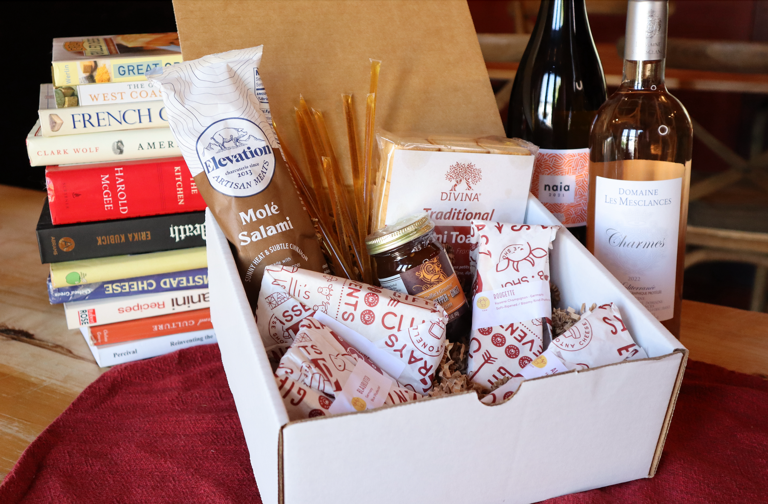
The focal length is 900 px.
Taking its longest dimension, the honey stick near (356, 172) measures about 20 cm.
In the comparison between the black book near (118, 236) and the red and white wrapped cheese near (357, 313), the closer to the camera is the red and white wrapped cheese.
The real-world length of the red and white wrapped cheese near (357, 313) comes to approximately 16 cm.
